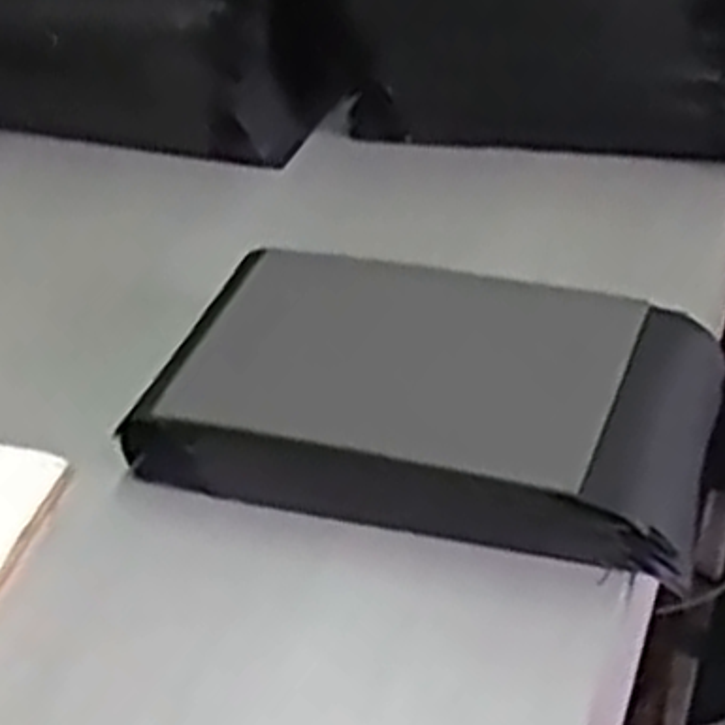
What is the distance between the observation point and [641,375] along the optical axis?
0.757m

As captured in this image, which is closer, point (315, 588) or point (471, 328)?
point (315, 588)

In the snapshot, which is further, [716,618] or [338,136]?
[716,618]

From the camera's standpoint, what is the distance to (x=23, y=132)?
1.011 m

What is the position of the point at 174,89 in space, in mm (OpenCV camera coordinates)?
(-124, -180, 963)

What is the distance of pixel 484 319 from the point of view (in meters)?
0.773

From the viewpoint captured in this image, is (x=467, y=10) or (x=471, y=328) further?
(x=467, y=10)

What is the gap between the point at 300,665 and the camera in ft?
2.114

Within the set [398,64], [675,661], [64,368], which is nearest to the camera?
[64,368]

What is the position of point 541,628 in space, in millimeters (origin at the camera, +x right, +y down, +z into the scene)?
(83, 123, 664)

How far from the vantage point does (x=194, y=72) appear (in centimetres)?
94.8

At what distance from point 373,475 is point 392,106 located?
360 millimetres

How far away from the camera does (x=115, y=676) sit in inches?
25.20

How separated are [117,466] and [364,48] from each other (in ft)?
1.146

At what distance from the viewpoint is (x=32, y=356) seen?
0.847m

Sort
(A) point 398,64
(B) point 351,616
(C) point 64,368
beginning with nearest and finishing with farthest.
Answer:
(B) point 351,616 < (C) point 64,368 < (A) point 398,64

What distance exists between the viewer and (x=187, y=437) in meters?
0.719

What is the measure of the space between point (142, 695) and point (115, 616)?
4.9 centimetres

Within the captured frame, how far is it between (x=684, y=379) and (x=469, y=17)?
0.291 meters

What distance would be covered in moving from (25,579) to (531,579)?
0.242 m

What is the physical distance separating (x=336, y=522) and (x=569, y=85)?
14.19 inches

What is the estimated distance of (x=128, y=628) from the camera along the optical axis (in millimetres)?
663

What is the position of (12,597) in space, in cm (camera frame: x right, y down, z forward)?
(-16.6, 11.2, 68.0)
